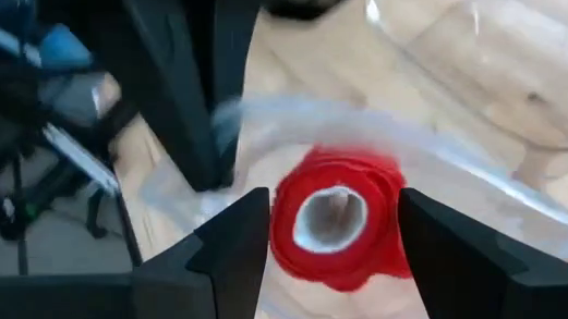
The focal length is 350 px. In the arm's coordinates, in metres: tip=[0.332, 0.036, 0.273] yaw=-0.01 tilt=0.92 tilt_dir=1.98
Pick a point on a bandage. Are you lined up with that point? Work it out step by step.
Bandage: pixel (335, 218)
Spot straight below the gripper: (337, 201)
Gap right in the picture ~ -0.001 m
Gap up in the picture ~ -0.005 m
Picture right, in the arm's axes = (cos(yaw), sin(yaw)) = (cos(-0.01), sin(-0.01)) = (1.000, -0.010)
Picture up, in the arm's axes = (-sin(yaw), cos(yaw)) = (0.010, 1.000)
Move = gap right * picture right + gap up * picture up = -0.001 * (1.000, -0.010) + (-0.005) * (0.010, 1.000) = (-0.001, -0.005) m
Goal = tip + move = (0.332, 0.036) + (-0.001, -0.005) = (0.331, 0.031) m
Distance to move = sqrt((-0.001)**2 + (-0.005)**2) = 0.005 m
Lined up (within 0.02 m)? 0.005 < 0.02, so yes
